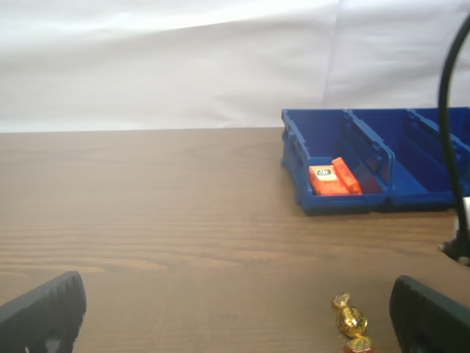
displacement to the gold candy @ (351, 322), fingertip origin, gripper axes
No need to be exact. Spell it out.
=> right by ninety-one millimetres, then down by one hundred forty-six millimetres, then forward by one hundred thirteen millimetres
